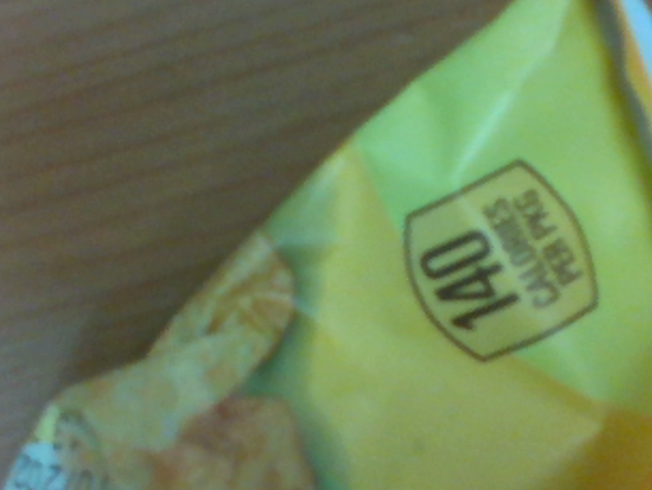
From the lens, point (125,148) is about 5 inches away.
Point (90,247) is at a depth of 6 inches.
